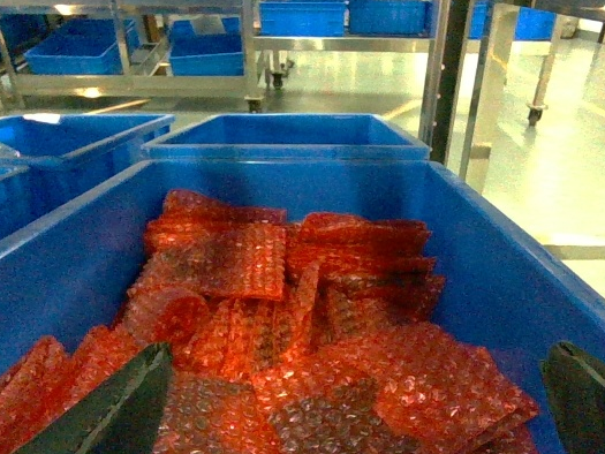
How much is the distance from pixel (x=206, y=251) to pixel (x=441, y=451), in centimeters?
29.8 cm.
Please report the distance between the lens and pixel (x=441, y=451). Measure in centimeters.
23.3 cm.
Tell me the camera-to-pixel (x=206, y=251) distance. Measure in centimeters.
46.1 cm.
